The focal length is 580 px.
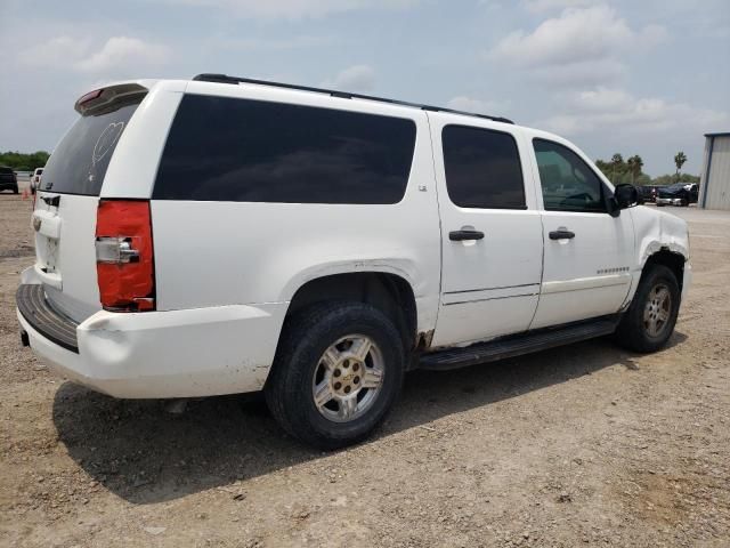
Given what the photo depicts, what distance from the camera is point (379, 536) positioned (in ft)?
8.45

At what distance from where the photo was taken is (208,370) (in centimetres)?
285

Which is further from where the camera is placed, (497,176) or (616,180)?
(616,180)

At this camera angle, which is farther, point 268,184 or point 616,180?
point 616,180

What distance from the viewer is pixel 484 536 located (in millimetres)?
2604

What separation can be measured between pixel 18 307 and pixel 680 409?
14.2ft

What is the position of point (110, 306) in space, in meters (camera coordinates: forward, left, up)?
(2.65, 1.16, -0.15)

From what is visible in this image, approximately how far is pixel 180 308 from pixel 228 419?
1.26 metres

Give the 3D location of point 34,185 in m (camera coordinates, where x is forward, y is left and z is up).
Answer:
(3.98, 2.25, 0.60)

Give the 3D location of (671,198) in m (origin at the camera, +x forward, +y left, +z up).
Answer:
(36.66, -19.23, 4.76)

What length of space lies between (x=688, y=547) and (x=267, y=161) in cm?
265

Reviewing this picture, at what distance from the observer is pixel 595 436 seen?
11.8 ft

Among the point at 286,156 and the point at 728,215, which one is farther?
the point at 728,215

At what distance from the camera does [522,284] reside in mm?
4133

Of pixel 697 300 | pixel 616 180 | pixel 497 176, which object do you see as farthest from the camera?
pixel 616 180

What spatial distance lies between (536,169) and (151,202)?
2.89m

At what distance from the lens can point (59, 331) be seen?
2.92 metres

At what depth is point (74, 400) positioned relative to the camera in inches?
153

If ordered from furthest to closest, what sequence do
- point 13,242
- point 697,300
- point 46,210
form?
point 13,242
point 697,300
point 46,210

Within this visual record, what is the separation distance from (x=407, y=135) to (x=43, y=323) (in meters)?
2.32

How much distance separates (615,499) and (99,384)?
256 cm

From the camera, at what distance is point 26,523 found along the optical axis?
2600 mm

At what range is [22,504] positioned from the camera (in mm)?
2736
